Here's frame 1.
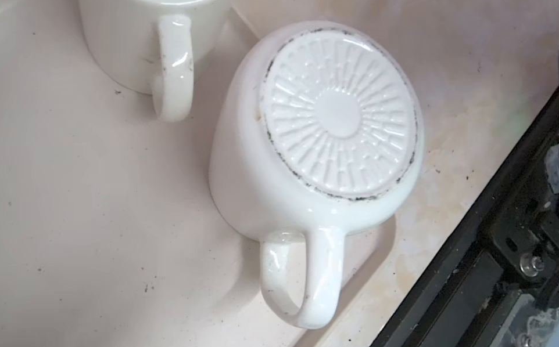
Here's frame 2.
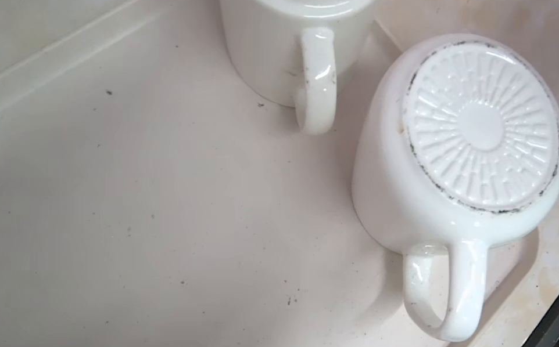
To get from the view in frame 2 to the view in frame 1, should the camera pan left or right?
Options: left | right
right
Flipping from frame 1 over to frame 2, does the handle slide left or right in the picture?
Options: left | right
right
